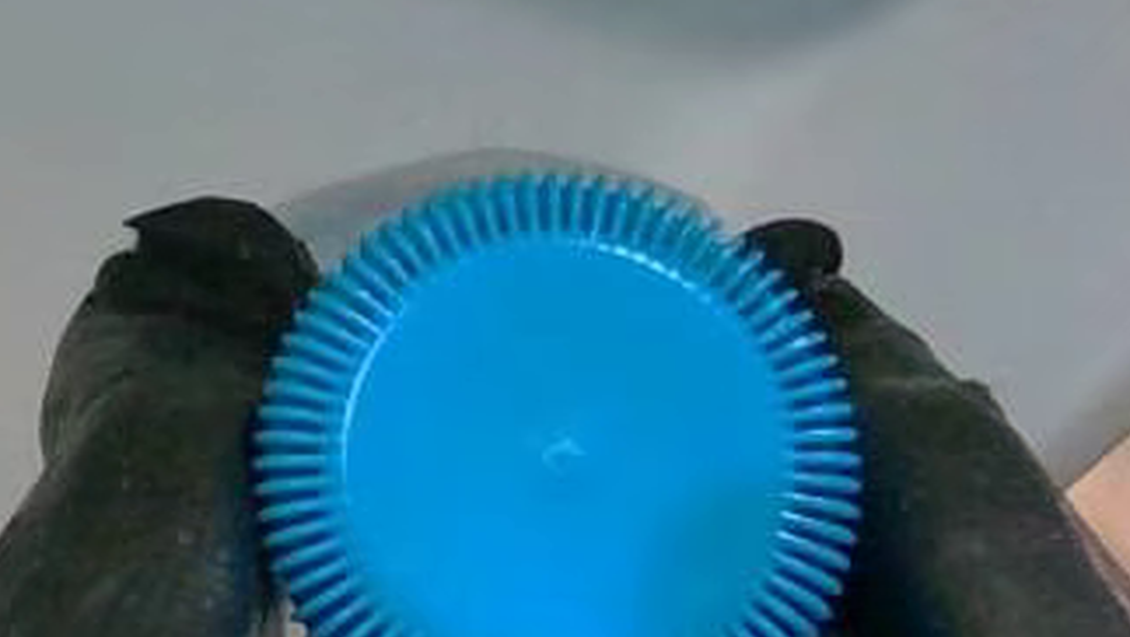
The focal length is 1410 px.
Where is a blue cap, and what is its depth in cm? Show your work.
Location: (561, 470)
Endpoints: (257, 476), (855, 476)
Apparent size = 855 - 257 = 598 px
Physical size ≈ 3.1 cm
Distance from the camera = focal length × physical size / apparent size = 1410 × 3.1 / 598 = 7.3 cm
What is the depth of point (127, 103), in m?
0.234
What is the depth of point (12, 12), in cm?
22.4
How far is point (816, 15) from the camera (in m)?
0.208
